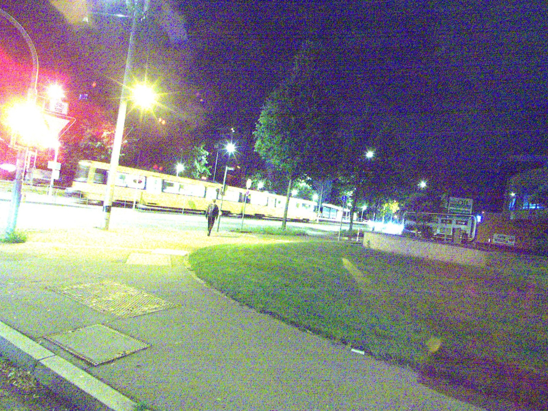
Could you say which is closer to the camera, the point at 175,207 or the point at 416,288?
the point at 416,288

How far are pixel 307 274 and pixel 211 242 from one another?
737 cm

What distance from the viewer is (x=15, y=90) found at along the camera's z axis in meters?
43.4

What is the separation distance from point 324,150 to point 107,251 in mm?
17343

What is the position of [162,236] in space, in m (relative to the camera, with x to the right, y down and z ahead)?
(-4.44, 1.18, 13.46)

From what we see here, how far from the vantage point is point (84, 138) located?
45229mm

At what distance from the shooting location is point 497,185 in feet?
185

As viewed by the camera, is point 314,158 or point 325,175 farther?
point 325,175

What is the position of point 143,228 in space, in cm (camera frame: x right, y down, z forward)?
(-630, 109, 1639)

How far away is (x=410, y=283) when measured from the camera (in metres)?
5.80

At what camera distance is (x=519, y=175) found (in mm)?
50380

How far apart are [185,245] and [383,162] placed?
3194 cm

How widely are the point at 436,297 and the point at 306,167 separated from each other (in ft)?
60.5

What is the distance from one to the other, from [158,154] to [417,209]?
5687 centimetres

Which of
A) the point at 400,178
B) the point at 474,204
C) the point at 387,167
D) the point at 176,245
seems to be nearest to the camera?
the point at 176,245

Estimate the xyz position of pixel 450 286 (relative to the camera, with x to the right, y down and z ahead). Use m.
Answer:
(3.00, 1.33, 5.69)

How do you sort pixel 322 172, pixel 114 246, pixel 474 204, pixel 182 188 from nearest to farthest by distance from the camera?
pixel 114 246
pixel 322 172
pixel 182 188
pixel 474 204

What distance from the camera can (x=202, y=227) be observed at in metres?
22.6

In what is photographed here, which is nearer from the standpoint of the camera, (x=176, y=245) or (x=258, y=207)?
(x=176, y=245)

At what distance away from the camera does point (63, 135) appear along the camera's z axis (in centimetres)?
914

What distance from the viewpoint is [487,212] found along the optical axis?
5658cm

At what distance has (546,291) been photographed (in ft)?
19.0

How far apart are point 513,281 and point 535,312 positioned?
141cm
